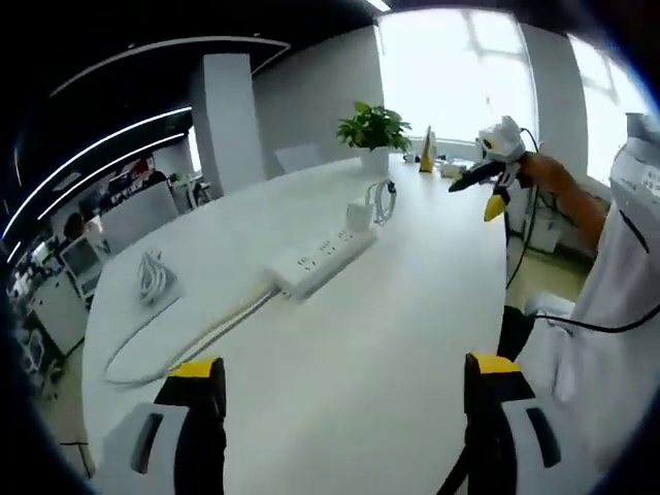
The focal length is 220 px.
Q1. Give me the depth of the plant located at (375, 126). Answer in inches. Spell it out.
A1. thirty-three inches

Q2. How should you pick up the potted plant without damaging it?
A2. Grip the pot, not the leaves.

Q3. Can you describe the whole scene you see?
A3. I see a large white table in an office, with a power strip, coiled cables and a leafy potted plant on it. A person on the right is holding a gripper device over the table, and bright windows are behind them. My own gripper's two fingers show at the bottom of the view.

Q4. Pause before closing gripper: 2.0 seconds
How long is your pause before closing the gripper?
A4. 2.0 seconds

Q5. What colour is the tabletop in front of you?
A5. The tabletop is white.

